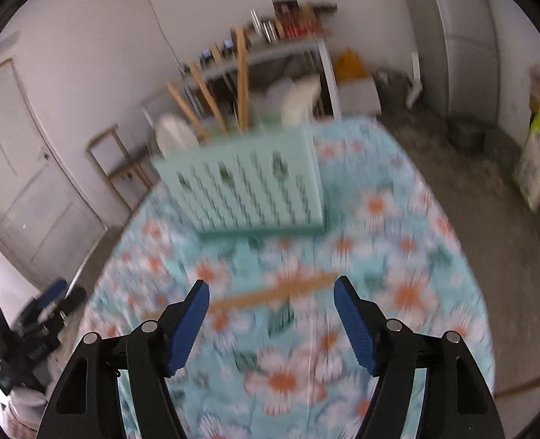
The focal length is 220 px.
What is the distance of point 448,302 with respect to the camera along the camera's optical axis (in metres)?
0.152

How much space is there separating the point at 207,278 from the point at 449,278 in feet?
0.907

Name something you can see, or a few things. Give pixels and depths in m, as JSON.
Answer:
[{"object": "basket", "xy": [243, 190], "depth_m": 0.241}]

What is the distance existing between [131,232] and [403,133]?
5.461 ft

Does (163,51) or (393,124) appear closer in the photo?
(393,124)

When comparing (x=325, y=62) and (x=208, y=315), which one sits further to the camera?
(x=325, y=62)

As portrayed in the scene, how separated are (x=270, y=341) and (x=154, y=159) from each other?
239mm

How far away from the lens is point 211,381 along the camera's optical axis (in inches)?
6.63

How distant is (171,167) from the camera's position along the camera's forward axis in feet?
0.763

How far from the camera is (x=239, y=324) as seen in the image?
8.22 inches

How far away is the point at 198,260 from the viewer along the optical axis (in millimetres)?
286

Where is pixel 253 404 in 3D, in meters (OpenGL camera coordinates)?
(-0.014, -0.162, -0.144)

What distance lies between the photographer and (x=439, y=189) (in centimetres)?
87.6

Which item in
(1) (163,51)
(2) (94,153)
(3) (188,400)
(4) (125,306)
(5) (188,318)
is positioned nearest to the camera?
(5) (188,318)

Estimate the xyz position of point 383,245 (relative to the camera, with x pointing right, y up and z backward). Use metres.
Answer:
(0.124, -0.028, -0.220)

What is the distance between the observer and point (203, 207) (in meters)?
0.275

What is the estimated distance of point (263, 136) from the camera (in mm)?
187

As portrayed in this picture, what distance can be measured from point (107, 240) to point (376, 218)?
1875mm
